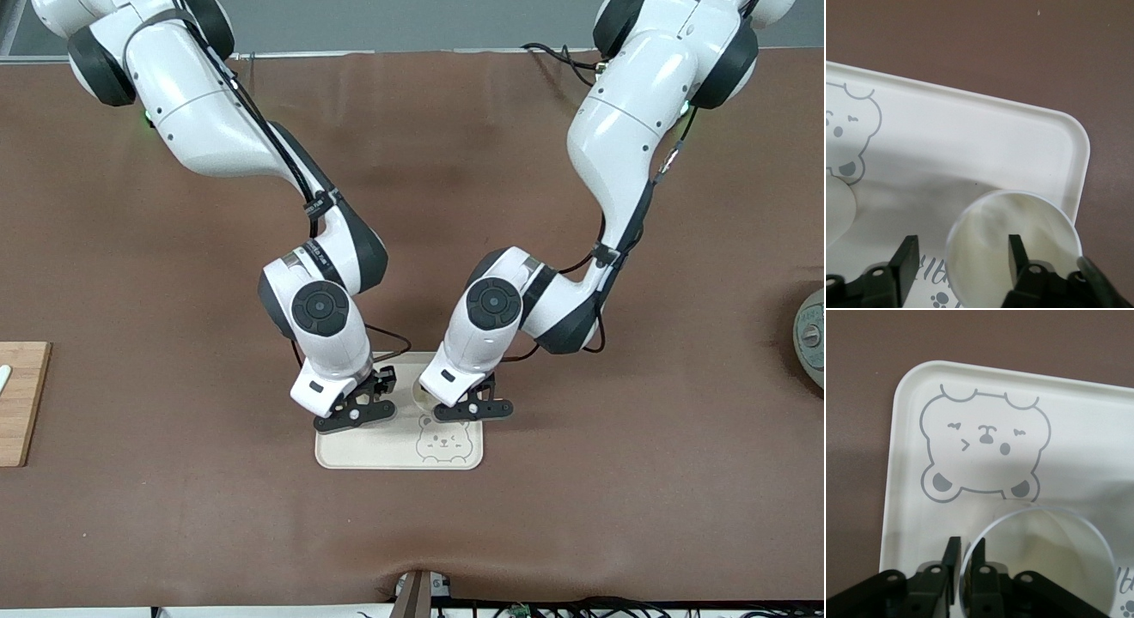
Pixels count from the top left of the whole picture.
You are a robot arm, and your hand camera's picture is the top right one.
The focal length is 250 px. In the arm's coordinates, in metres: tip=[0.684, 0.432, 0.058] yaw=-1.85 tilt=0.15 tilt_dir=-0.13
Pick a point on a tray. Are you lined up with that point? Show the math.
Tray: at (965, 134)
Where the gripper would land: (965, 232)
Error right in the image ≈ -0.001 m
Error up in the image ≈ 0.080 m
Image right, in the arm's axes = (cos(yaw), sin(yaw)) = (cos(-1.85), sin(-1.85)) = (-0.276, -0.961)
Image up, in the arm's axes = (-sin(yaw), cos(yaw)) = (0.961, -0.276)
Move = error right × image right + error up × image up = -0.001 × (-0.276, -0.961) + 0.080 × (0.961, -0.276) = (0.077, -0.021) m
Target = tip + move = (0.684, 0.432) + (0.077, -0.021) = (0.761, 0.411) m
Distance to move = √(0.077² + (-0.021)²) = 0.080 m
Lined up (within 0.02 m)? 0.080 ≥ 0.02, so no
